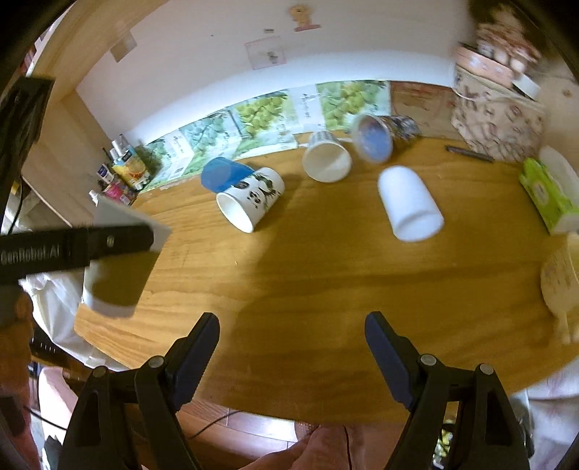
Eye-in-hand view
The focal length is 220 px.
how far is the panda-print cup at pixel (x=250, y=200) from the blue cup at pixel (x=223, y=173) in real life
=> approx 11.2 centimetres
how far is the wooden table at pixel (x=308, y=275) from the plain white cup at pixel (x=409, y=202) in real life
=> approx 14.8 centimetres
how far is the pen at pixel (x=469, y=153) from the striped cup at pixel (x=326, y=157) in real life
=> approx 29.2 centimetres
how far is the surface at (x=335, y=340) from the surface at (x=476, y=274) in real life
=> approx 19.4 centimetres
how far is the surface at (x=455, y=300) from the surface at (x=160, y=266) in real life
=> approx 45.0 centimetres
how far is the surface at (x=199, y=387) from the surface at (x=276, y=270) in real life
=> approx 18.4 centimetres
